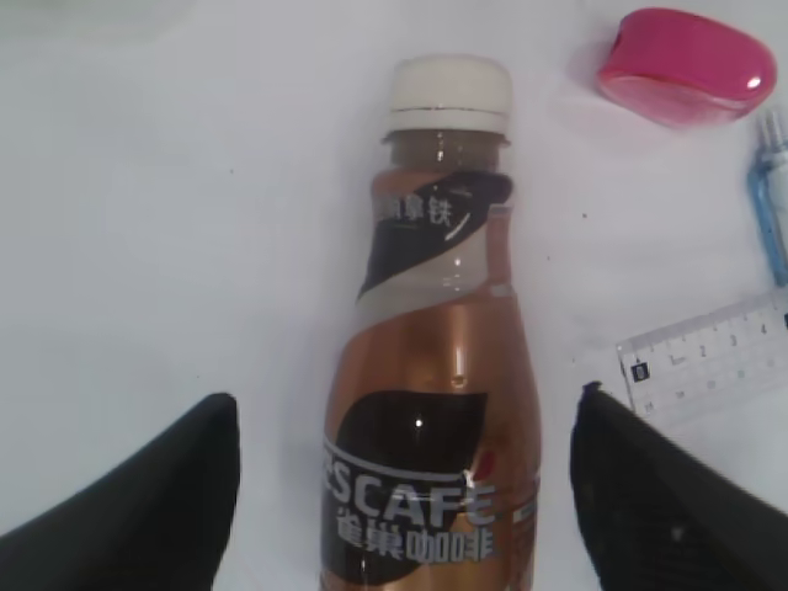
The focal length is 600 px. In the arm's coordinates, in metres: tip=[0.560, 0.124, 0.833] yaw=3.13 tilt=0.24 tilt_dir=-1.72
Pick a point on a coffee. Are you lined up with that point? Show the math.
Coffee: at (434, 369)
Spot straight below the gripper: (402, 404)
Error right in the image ≈ 0.007 m
Error up in the image ≈ 0.008 m
Image right, in the arm's axes = (cos(yaw), sin(yaw)) = (cos(3.13), sin(3.13)) = (-1.000, 0.012)
Image up, in the arm's axes = (-sin(yaw), cos(yaw)) = (-0.012, -1.000)
Move = error right × image right + error up × image up = 0.007 × (-1.000, 0.012) + 0.008 × (-0.012, -1.000) = (-0.007, -0.008) m
New position = tip + move = (0.560, 0.124) + (-0.007, -0.008) = (0.553, 0.116) m
Length of the move = √((-0.007)² + (-0.008)²) = 0.011 m
Lined up (within 0.02 m)? 0.011 < 0.02, so yes
